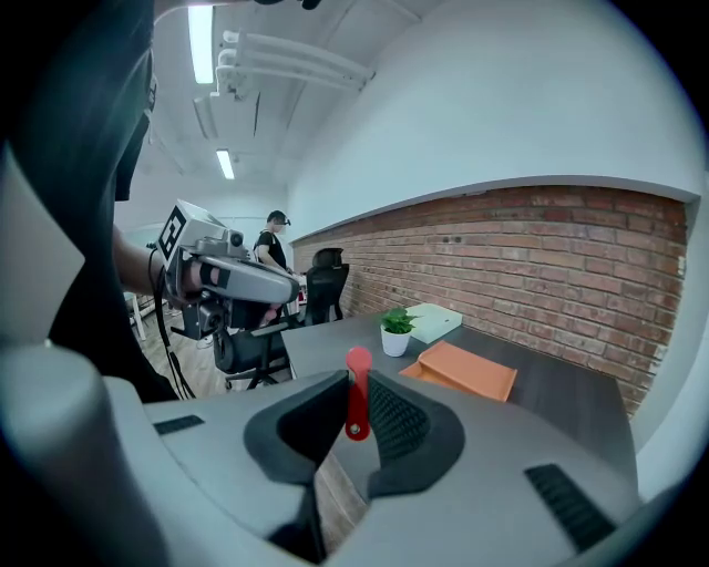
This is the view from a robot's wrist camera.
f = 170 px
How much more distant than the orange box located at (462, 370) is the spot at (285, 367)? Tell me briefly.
99.9 cm behind.

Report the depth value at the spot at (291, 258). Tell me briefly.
Depth: 443.8 cm.

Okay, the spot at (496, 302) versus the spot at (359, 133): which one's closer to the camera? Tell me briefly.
Should be the spot at (496, 302).

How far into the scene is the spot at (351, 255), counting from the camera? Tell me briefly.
Approximately 177.2 cm.

